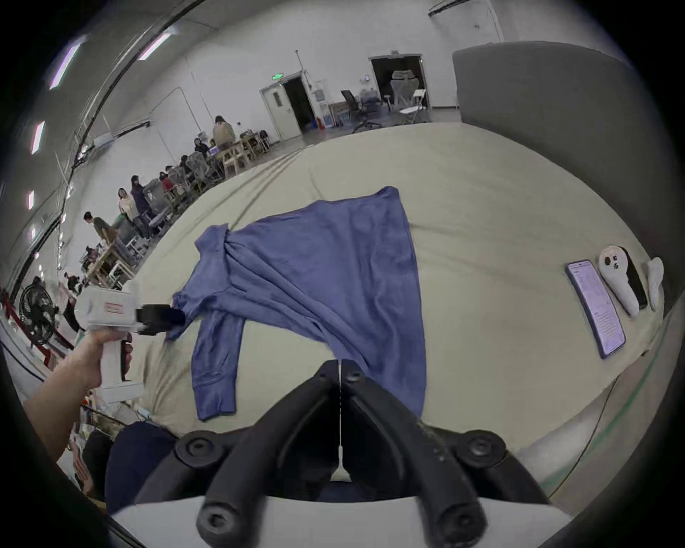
Tell me the distance from the camera to the point at 350,286. (in mm) Reply in plain English. 284 mm.
The point at 376,225 is how far from the point at 510,292 (mm)? Reply in plain English. Best guess: 247 mm.
I need to know which of the point at 510,292 and the point at 330,207 is farther from the camera. Reply in plain English. The farther one is the point at 330,207.
Estimate how far from the lens the point at 350,275 is. (in mm) Reply in plain English. I'd say 298 mm.
